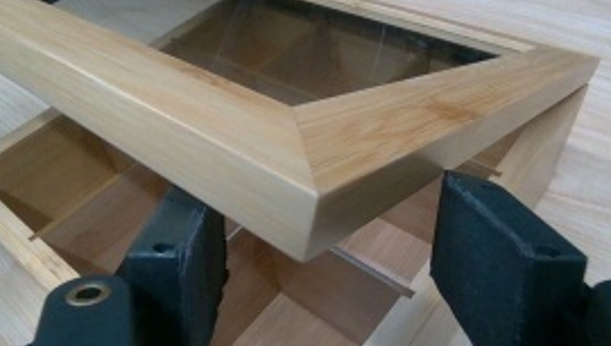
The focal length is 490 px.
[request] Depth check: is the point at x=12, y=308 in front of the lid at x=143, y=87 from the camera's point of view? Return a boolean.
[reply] false
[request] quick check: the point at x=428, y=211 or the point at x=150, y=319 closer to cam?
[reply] the point at x=150, y=319
